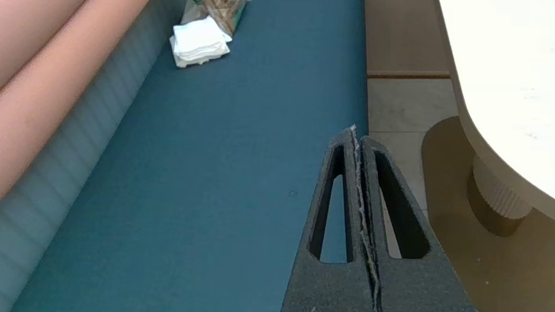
Comparing the point at (430, 132) and the point at (394, 61), the smaller distance from the camera belongs to the point at (430, 132).
The camera sees the point at (83, 43) at a depth of 29.8 inches.
The estimated distance from the point at (293, 128) to the point at (83, 43) is 16.7 inches.
Comparing the point at (293, 128) and the point at (153, 248), the more distant object is the point at (293, 128).
From the viewpoint of this photo, the point at (23, 205) is 28.6 inches away.
